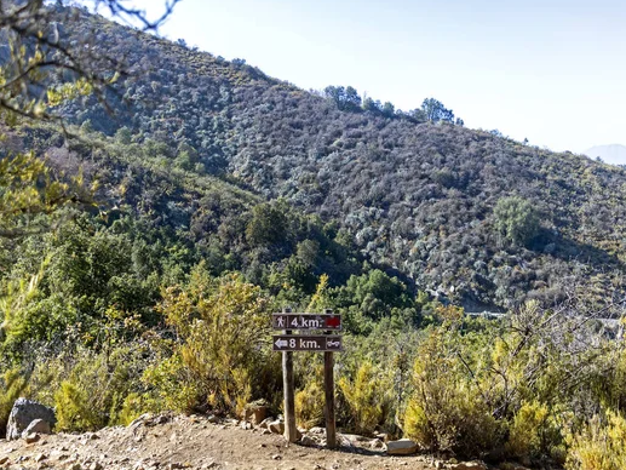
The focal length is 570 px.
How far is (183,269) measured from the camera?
21.7 metres

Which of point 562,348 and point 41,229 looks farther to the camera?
point 562,348

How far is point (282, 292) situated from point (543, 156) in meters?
37.9

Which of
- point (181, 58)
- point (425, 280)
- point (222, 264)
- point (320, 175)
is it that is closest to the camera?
point (222, 264)

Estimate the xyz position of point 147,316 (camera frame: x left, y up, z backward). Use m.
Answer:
(3.86, -1.90, -13.28)

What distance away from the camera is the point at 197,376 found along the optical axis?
639 centimetres

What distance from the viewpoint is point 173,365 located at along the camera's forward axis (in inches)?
247

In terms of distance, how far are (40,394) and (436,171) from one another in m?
38.9

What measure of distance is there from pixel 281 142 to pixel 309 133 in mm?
3318

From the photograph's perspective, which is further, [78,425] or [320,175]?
[320,175]

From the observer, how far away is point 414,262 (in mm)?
34261

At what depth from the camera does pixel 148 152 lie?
40.6m

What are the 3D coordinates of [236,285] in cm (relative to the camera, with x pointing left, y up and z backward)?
(90, -59, -674)

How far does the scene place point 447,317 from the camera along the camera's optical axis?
21.7 feet

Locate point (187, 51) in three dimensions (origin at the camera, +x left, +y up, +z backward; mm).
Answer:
(13906, 20252, -62997)

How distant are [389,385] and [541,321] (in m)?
2.01

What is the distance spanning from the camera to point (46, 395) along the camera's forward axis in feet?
22.8

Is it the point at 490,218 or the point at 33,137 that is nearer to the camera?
the point at 33,137

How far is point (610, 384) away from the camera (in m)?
5.80

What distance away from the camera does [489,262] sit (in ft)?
109

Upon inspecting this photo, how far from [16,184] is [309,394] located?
3757 millimetres

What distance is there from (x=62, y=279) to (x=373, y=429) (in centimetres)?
899

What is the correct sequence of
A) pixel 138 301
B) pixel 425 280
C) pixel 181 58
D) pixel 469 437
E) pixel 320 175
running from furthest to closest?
1. pixel 181 58
2. pixel 320 175
3. pixel 425 280
4. pixel 138 301
5. pixel 469 437
